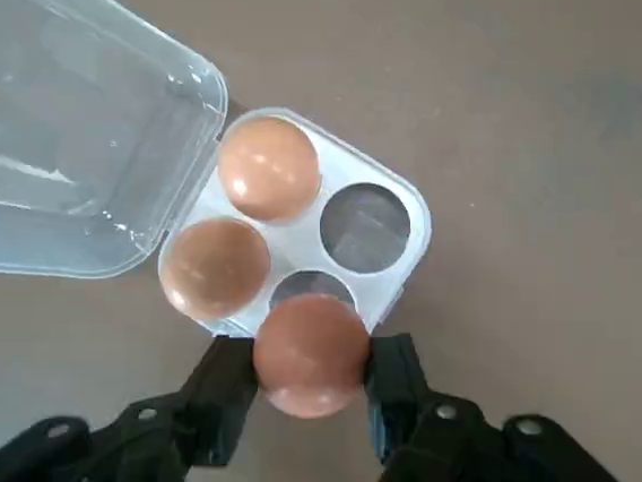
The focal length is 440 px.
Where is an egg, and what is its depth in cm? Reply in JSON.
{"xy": [310, 354], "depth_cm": 12.0}
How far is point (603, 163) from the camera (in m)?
0.218
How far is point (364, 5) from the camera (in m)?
0.218
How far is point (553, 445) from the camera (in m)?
0.084
